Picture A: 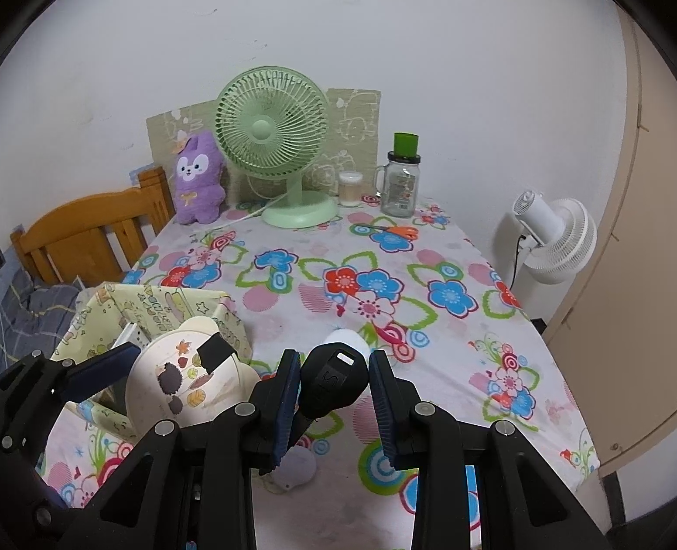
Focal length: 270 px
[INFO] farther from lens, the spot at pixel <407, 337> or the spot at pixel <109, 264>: the spot at pixel <109, 264>
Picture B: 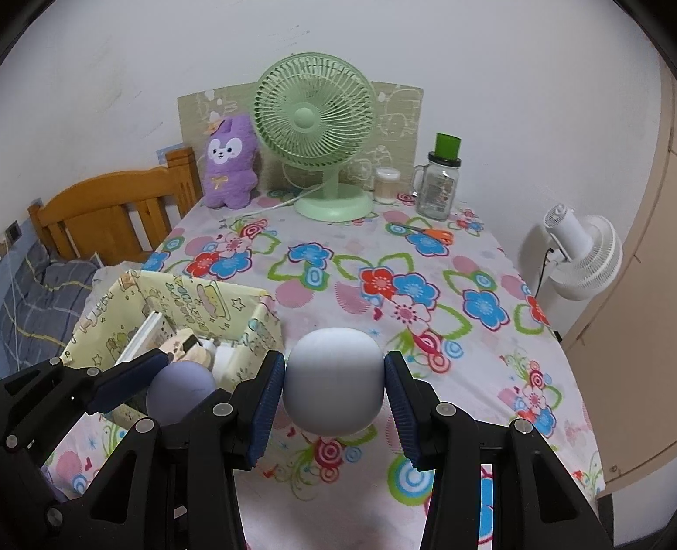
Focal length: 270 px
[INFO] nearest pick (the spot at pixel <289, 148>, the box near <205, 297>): the box near <205, 297>
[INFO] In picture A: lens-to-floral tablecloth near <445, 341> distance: 0.31 m
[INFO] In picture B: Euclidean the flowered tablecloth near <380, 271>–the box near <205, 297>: 0.26 m
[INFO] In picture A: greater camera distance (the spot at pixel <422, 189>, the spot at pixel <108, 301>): the spot at pixel <422, 189>
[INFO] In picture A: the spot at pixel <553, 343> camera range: 1.05 m
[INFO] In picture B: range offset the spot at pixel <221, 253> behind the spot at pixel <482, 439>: 0.37 m
